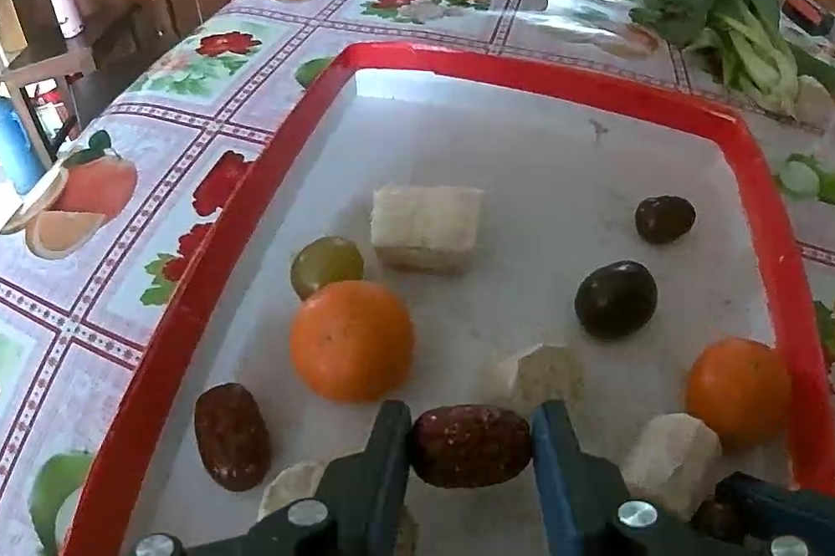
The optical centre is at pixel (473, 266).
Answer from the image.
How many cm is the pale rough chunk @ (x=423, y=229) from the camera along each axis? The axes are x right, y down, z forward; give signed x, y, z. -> (-1.5, -1.7, 16.6)
